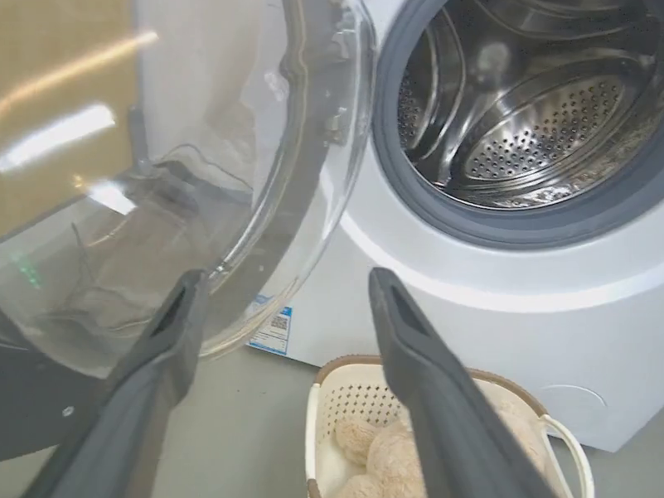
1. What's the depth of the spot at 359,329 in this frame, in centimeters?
61.4 cm.
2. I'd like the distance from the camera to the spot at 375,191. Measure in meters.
0.518 m.
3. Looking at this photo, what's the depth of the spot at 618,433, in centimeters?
60.9 cm.
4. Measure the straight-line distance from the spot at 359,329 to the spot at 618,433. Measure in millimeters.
408 mm.
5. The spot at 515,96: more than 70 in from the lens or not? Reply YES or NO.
NO.
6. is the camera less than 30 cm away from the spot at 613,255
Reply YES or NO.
NO.
